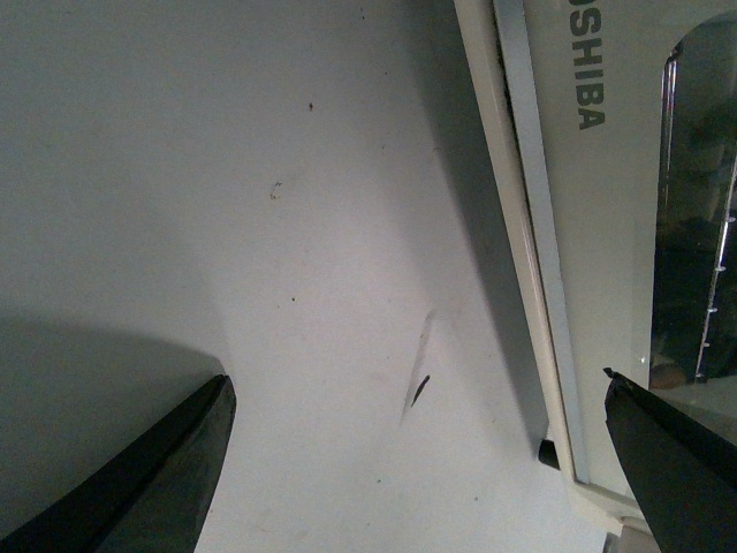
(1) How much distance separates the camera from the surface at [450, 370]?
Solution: ~0.186 m
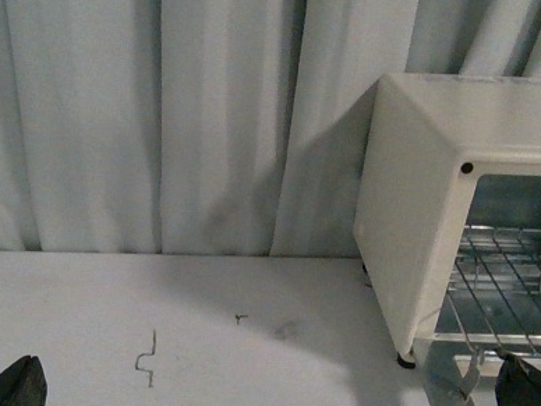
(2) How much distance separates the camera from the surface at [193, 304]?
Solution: ~0.530 m
